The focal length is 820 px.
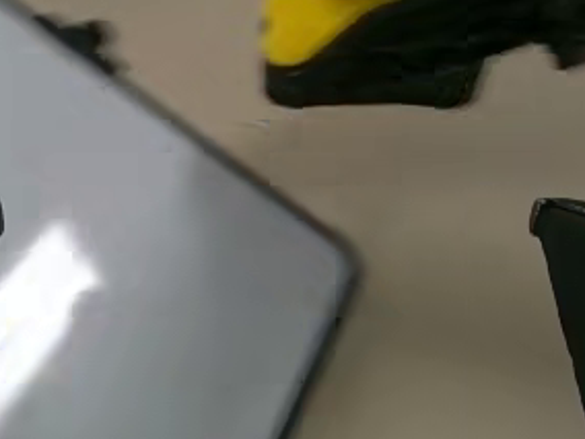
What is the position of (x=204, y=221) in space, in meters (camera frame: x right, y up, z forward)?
(-0.026, -0.001, 0.243)

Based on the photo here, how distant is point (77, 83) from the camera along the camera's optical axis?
0.256 metres

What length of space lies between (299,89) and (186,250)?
0.186 ft

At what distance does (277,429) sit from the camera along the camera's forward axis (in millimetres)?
216

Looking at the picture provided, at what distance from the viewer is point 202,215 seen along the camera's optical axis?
9.59 inches

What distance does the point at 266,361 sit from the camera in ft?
0.741

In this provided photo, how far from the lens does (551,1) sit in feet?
0.646

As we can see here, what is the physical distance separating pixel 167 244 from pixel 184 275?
11 millimetres

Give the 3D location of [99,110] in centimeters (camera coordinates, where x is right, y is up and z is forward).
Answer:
(-6.1, 3.5, 25.3)

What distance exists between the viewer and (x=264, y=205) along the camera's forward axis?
0.253 meters

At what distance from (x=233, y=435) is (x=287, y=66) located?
0.335 feet

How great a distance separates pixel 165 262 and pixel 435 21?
0.098 metres

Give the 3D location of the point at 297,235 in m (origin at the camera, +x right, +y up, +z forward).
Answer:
(0.001, -0.005, 0.251)

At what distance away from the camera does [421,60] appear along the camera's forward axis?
8.58 inches

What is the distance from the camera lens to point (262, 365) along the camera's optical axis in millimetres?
224

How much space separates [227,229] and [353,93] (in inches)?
2.15

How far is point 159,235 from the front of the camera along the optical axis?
9.22 inches
